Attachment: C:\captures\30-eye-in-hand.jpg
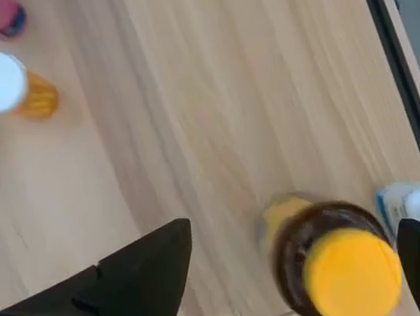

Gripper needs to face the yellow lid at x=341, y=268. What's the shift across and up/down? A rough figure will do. 2 cm right, then 5 cm down
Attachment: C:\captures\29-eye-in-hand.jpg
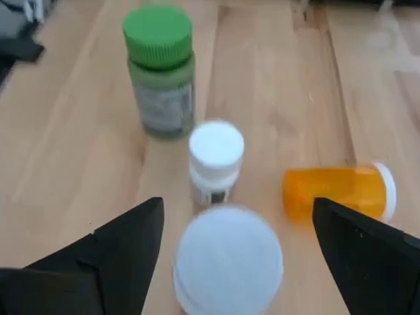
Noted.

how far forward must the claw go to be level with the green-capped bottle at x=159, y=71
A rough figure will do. 10 cm
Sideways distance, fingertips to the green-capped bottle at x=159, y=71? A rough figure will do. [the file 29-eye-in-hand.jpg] 5 cm left
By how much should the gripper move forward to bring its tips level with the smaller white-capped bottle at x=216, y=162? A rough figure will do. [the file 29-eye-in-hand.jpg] 6 cm
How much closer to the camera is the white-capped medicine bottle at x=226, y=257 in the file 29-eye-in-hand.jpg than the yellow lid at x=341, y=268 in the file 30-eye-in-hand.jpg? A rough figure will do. 6 cm
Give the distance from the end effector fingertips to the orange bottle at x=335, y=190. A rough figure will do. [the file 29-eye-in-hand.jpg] 12 cm
